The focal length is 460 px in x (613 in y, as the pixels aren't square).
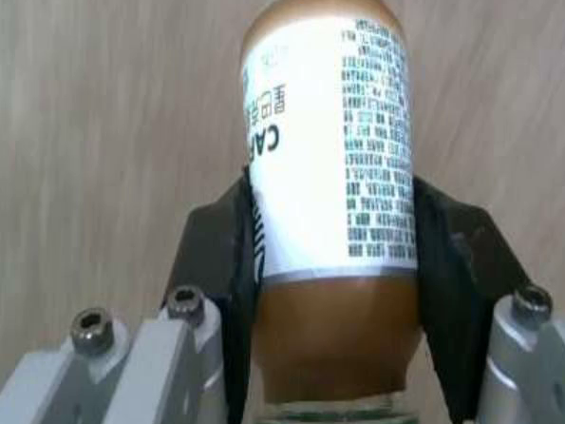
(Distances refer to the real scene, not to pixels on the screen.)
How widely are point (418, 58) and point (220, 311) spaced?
0.20 m

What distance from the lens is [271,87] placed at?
0.395 ft

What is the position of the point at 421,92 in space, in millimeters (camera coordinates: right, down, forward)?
(72, -47, 240)

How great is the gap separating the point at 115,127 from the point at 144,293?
71mm

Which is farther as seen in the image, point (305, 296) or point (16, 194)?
point (16, 194)

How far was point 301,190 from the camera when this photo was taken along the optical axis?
112 mm

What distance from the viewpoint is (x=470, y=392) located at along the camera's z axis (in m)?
0.09

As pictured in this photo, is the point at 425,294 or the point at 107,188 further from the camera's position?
the point at 107,188

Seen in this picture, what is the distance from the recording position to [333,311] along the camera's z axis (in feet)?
0.34

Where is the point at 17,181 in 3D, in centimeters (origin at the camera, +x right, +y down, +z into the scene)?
(-12.4, -1.1, 21.8)

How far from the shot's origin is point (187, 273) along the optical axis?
0.10m

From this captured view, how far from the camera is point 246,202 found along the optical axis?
11.8 cm

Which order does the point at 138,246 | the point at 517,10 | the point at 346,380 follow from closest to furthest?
the point at 346,380 < the point at 138,246 < the point at 517,10

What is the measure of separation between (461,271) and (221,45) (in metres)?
0.19

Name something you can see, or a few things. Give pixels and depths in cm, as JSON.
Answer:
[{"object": "bottle", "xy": [332, 151], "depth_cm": 11.2}]

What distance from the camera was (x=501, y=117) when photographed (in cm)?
23.3

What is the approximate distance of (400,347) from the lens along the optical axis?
109 mm
